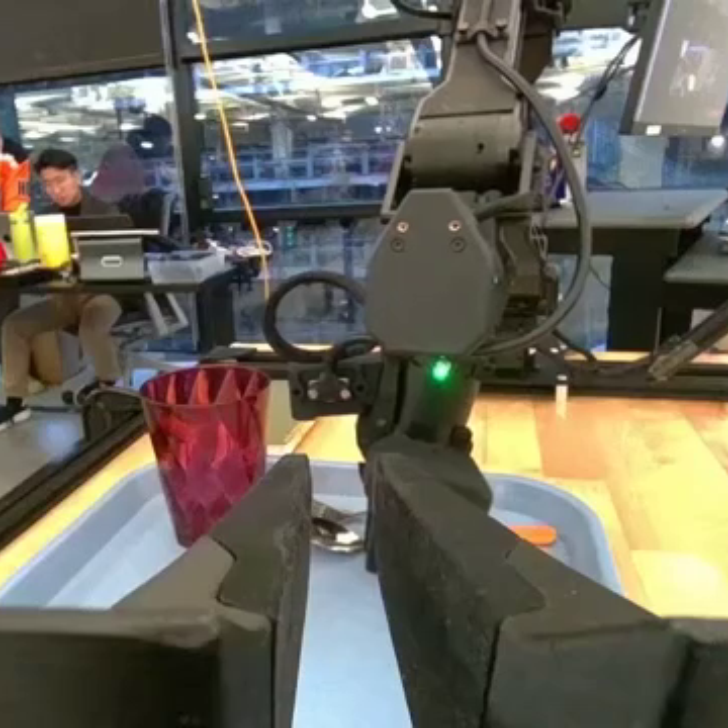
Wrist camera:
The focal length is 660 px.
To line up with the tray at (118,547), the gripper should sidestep left.
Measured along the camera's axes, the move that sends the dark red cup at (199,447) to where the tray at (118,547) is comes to 6 centimeters left, 7 centimeters down and 2 centimeters forward.
